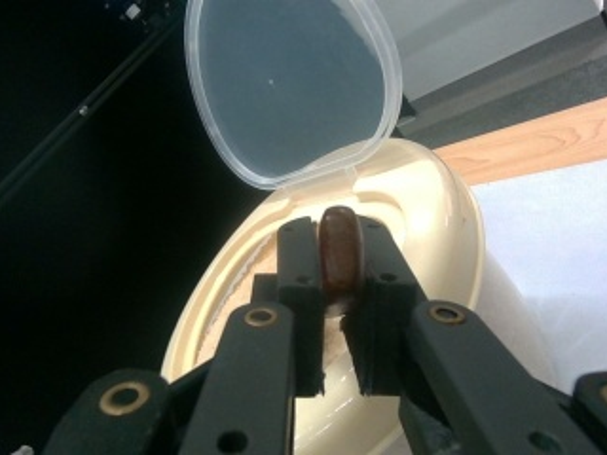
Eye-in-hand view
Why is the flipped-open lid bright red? The lid isn't red; it is clear, see-through plastic.
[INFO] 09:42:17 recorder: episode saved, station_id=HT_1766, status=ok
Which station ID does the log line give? The station ID in the log line is HT_1766.
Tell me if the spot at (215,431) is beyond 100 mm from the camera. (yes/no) no
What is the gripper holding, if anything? It is holding a smooth, brown, rounded object between its two fingers.
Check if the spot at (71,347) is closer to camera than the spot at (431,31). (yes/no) yes
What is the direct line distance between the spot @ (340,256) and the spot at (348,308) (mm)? ~11 mm
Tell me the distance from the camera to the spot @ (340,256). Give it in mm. ~87 mm
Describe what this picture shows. A dark gripper holds a brown rounded object above a cream-coloured container with a clear lid flipped open, next to a white surface and a strip of wood.
